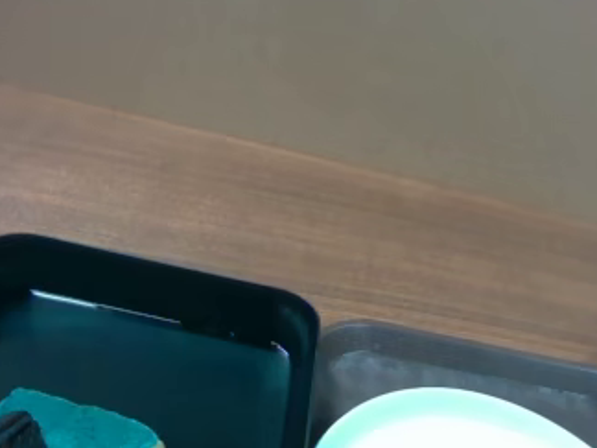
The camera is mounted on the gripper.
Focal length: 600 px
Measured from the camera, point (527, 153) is 593 mm away.
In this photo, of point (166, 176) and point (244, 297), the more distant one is point (166, 176).
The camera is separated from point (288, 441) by 290 mm.
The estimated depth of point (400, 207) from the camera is 556 mm.
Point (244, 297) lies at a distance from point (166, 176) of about 210 mm.
